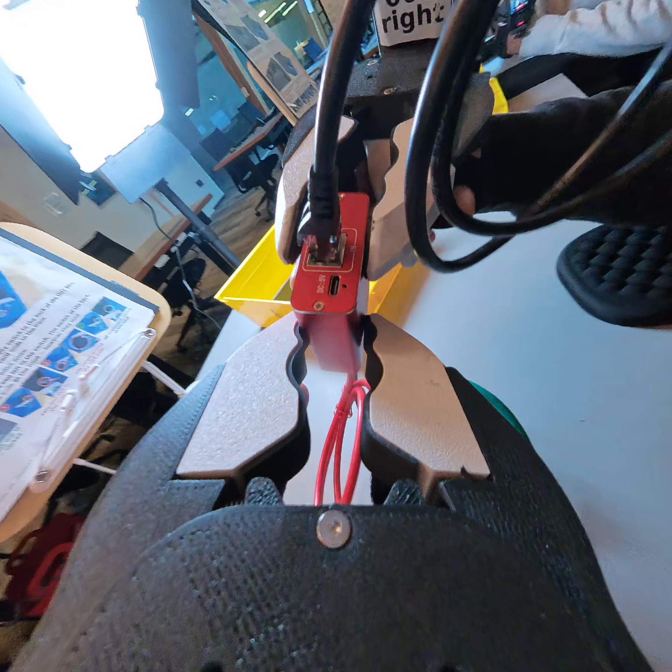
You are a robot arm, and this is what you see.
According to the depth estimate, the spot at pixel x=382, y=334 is 10.9 cm from the camera.
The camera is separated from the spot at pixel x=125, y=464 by 6.4 cm.
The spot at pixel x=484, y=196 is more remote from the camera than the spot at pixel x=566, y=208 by 8.0 cm.
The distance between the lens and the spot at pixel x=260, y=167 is 329.4 cm.
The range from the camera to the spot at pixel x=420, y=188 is 7.9 cm.
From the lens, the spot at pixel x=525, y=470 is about 6.4 cm away.
